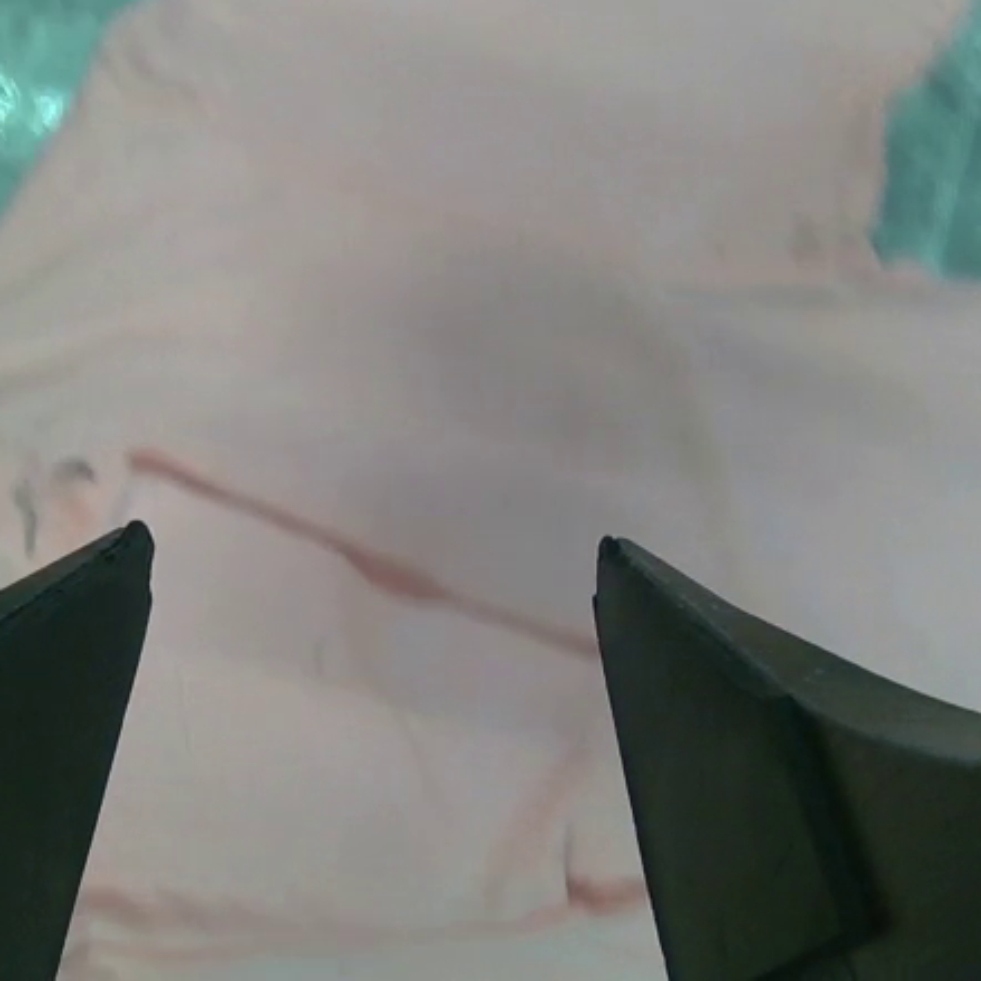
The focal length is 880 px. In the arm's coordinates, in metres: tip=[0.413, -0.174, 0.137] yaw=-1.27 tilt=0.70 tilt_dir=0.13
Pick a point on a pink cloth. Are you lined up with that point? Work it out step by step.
Pink cloth: at (477, 244)
Spot straight below the gripper: (333, 429)
Error right in the picture ≈ 0.044 m
Error up in the picture ≈ 0.057 m
Picture right, in the arm's axes = (cos(yaw), sin(yaw)) = (cos(-1.27), sin(-1.27)) = (0.296, -0.955)
Picture up, in the arm's axes = (-sin(yaw), cos(yaw)) = (0.955, 0.296)
Move = error right · picture right + error up · picture up = 0.044 · (0.296, -0.955) + 0.057 · (0.955, 0.296) = (0.067, -0.025) m
New position = tip + move = (0.413, -0.174) + (0.067, -0.025) = (0.480, -0.199) m
Length of the move = √(0.067² + (-0.025)²) = 0.072 m
Lined up (within 0.02 m)? 0.072 ≥ 0.02, so no
